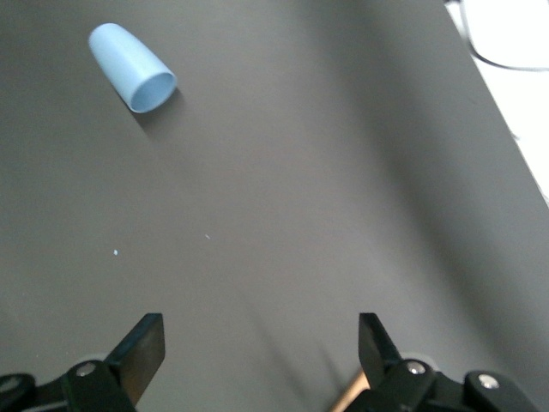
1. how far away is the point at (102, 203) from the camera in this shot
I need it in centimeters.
53.0 centimeters
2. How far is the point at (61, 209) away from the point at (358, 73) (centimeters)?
52.0 centimeters
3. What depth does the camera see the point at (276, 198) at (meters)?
0.534 meters
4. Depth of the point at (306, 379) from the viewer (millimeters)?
569 millimeters
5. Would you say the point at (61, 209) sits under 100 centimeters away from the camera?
yes
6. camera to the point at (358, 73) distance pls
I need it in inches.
20.3 inches
